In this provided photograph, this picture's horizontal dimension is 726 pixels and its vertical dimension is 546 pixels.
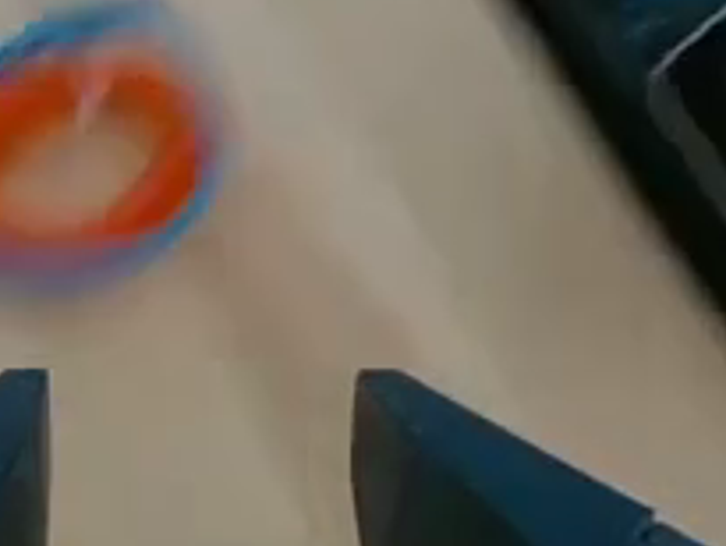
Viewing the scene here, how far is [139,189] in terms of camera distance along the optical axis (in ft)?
0.716

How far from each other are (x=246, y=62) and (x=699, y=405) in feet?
0.362

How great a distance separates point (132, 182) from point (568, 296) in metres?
0.088

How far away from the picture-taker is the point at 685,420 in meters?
0.238

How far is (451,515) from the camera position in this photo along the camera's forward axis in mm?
85

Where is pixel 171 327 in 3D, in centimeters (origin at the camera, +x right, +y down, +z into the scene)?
(-3.6, 1.0, 21.3)

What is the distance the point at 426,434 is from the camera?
0.092 m

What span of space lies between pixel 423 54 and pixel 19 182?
3.60 inches

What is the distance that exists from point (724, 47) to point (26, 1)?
13.5 cm

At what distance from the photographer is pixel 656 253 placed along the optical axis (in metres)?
0.250

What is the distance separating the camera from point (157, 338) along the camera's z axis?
0.693 ft

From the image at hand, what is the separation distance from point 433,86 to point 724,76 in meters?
0.054

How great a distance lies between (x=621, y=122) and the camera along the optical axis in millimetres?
254

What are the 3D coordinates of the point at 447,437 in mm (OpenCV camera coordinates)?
(6, 13, 92)

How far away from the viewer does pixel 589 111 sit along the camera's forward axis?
0.847 ft

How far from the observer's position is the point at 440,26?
25.6cm

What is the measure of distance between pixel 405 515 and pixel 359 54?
0.167 meters

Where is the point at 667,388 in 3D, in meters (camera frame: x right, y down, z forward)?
(0.056, 0.022, 0.239)
